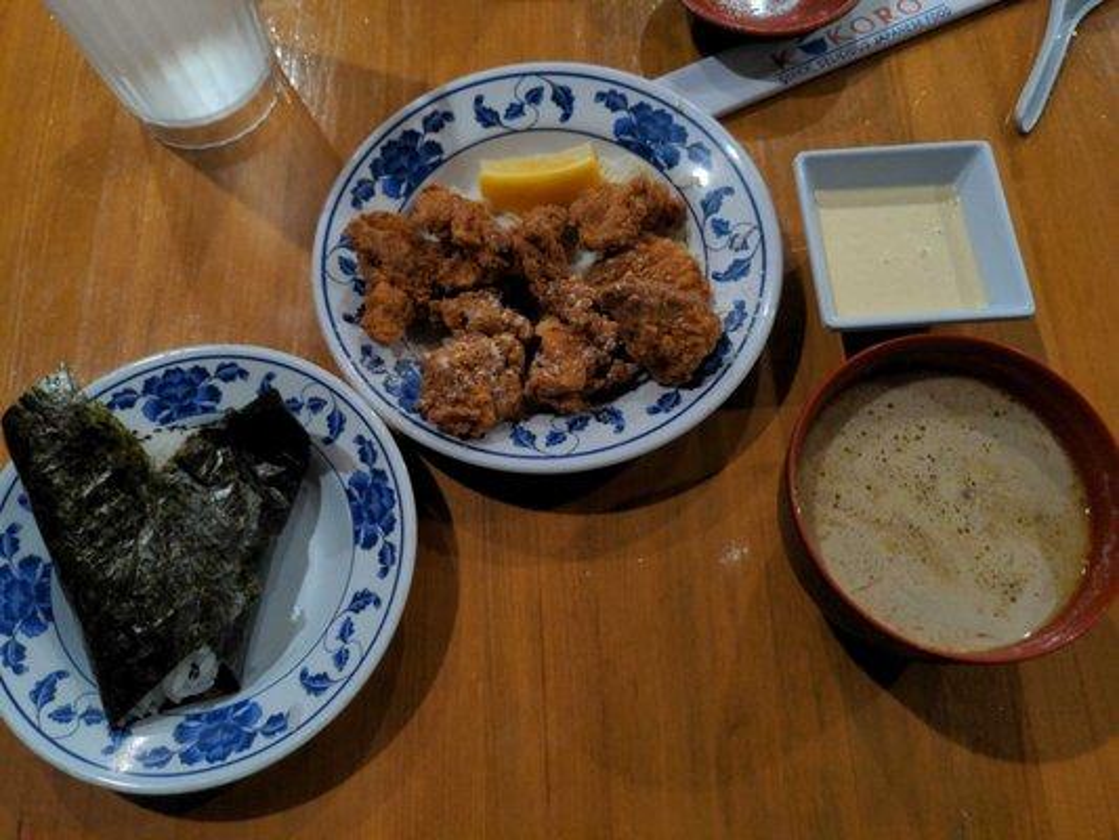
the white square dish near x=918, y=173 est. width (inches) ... 4
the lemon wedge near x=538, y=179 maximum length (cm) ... 5
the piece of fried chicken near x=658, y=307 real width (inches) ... 2
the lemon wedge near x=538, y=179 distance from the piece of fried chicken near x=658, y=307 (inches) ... 3
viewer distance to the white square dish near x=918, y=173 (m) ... 0.54
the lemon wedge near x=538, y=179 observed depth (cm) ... 55
